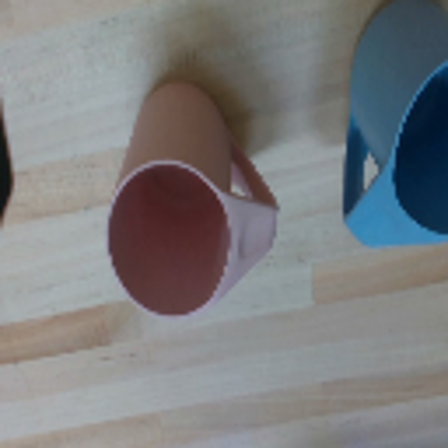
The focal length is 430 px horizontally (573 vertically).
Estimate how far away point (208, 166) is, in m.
0.24
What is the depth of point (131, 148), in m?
0.26
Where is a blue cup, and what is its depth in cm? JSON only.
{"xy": [400, 92], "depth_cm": 22.8}
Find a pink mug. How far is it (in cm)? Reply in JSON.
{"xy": [180, 236], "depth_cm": 31.5}
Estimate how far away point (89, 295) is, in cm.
38.4
